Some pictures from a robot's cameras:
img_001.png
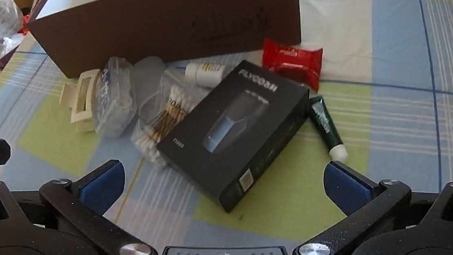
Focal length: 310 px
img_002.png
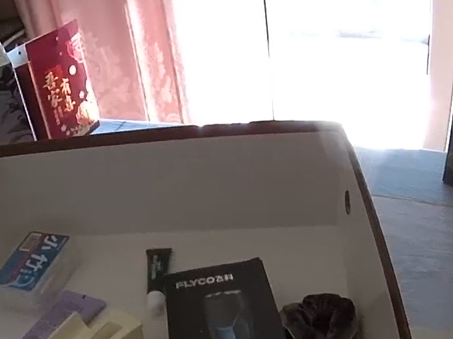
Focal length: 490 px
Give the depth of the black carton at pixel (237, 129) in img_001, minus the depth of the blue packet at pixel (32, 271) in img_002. -0.179 m
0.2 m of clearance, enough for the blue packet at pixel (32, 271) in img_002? yes
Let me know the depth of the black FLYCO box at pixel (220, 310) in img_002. 0.348 m
